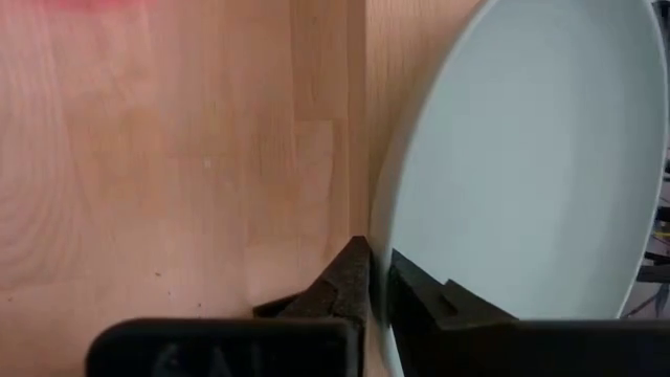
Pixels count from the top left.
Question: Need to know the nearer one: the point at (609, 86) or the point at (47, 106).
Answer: point at (609, 86)

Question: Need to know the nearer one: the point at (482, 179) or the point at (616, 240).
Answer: point at (482, 179)

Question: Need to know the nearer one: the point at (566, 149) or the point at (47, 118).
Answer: point at (566, 149)

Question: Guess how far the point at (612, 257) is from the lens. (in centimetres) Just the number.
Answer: 16.7

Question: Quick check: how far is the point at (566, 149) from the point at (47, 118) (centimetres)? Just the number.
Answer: 26.3

